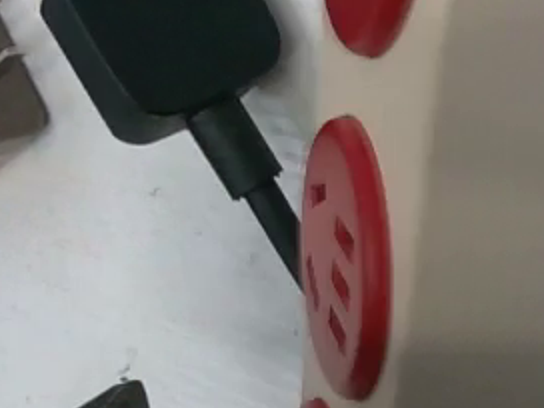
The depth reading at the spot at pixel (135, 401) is 14 cm.
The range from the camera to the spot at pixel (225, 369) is 19 cm.
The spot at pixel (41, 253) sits 22 cm from the camera.
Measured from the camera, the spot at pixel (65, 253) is 21 cm away.
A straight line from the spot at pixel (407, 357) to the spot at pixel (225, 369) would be 12 cm long.
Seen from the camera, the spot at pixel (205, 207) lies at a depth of 18 cm.
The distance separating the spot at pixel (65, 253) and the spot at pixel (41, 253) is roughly 1 cm.
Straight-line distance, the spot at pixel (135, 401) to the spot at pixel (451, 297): 8 cm.
